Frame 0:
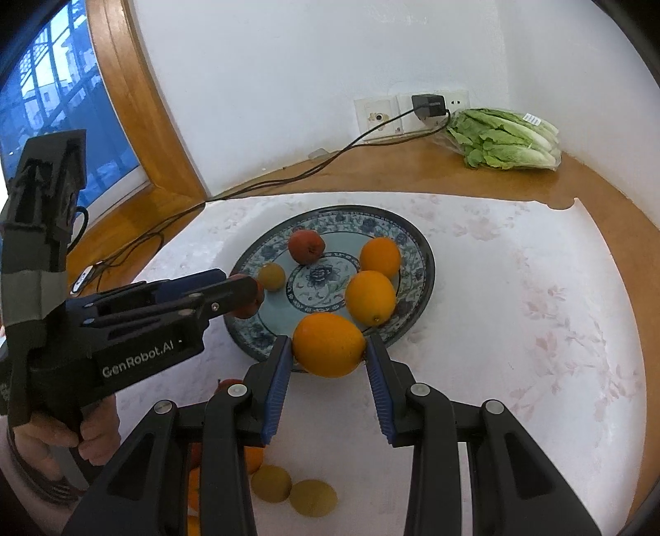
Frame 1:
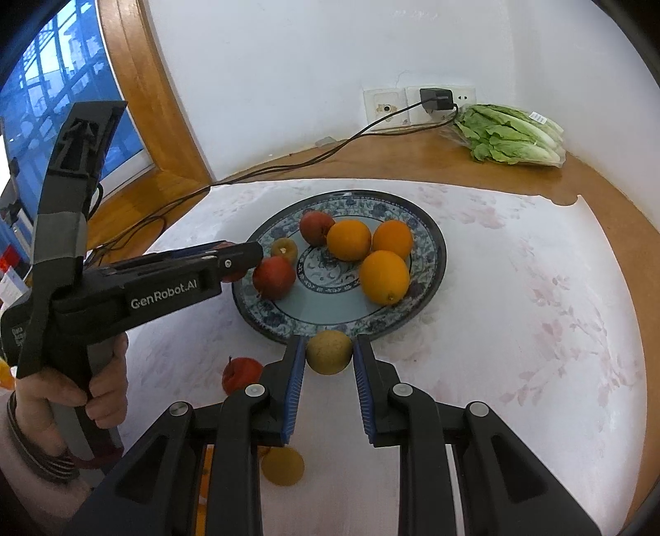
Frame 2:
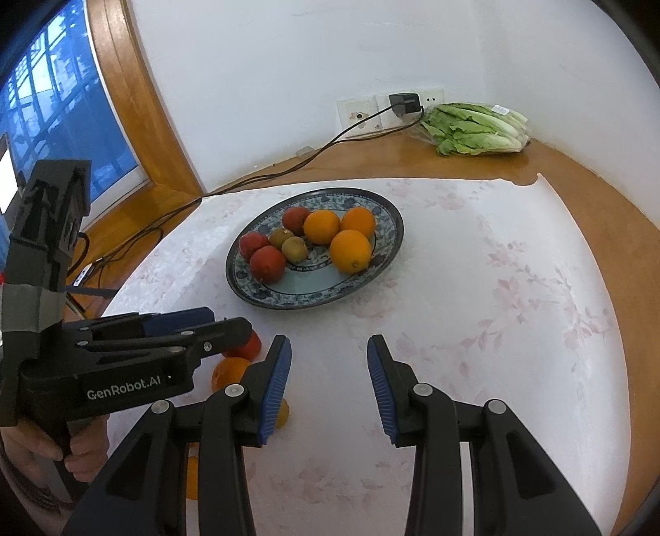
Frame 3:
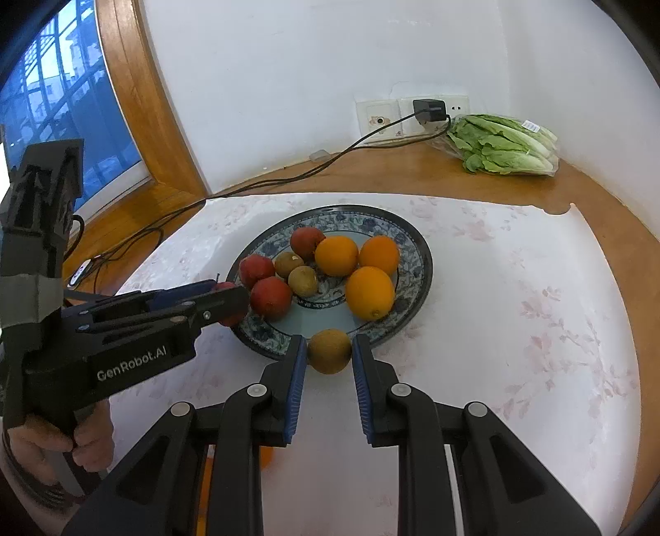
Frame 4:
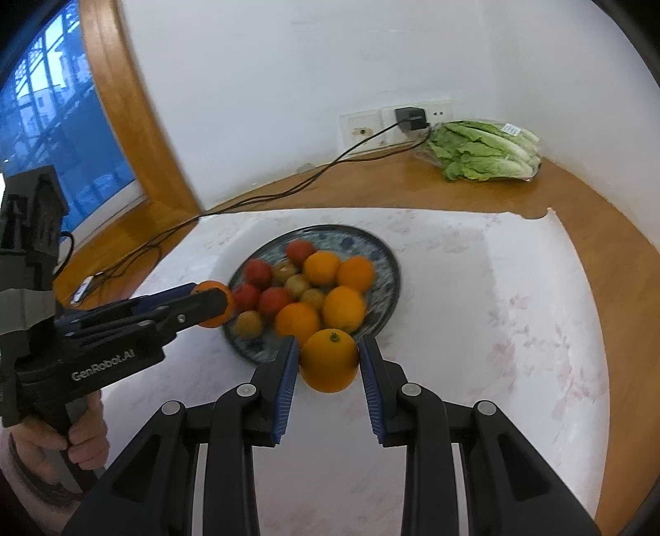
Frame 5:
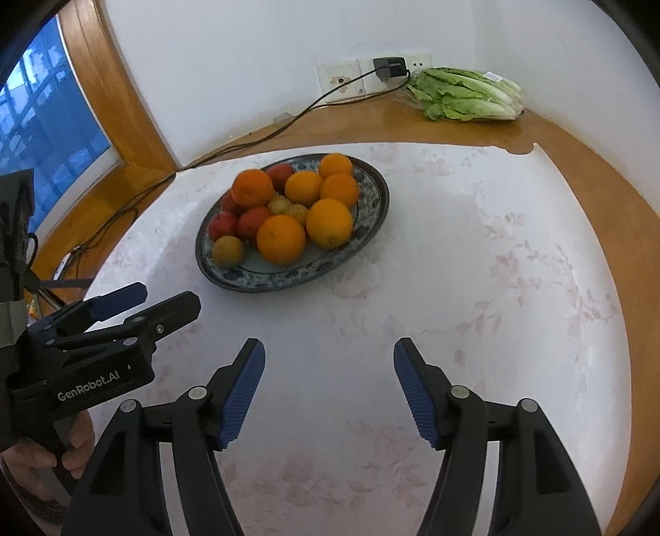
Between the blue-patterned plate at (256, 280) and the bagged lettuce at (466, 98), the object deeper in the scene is the bagged lettuce.
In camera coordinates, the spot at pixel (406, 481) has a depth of 3.7 inches.
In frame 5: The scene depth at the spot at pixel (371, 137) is 12.2 inches.
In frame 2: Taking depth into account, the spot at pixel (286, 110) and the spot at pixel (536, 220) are 18.8 inches apart.
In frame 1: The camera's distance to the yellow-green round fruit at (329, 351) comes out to 4.7 inches.
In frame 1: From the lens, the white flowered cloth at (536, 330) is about 5.2 inches away.
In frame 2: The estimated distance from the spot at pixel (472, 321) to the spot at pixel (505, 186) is 8.7 inches.
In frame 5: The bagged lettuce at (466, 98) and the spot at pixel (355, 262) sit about 13.7 inches from each other.
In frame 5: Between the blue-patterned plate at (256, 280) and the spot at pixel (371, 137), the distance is 10.3 inches.
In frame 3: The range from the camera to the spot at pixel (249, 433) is 2.2 inches.
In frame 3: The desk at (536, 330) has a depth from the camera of 5.4 inches.
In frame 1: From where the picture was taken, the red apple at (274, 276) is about 7.1 inches away.
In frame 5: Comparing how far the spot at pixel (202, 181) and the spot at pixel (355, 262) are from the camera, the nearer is the spot at pixel (355, 262).
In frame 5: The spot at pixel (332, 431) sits 4.7 inches from the camera.
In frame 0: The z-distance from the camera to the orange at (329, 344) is 4.4 inches.
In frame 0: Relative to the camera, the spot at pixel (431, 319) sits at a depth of 6.6 inches.
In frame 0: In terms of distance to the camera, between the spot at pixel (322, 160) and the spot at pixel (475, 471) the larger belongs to the spot at pixel (322, 160).
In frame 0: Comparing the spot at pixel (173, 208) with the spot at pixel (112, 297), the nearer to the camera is the spot at pixel (112, 297).
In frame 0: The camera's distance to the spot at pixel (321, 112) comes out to 16.0 inches.
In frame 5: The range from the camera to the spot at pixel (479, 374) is 4.6 inches.
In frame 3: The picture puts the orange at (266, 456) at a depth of 4.7 inches.
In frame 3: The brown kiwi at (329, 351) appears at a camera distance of 4.5 inches.
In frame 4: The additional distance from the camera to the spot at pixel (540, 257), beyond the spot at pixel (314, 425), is 1.5 inches.
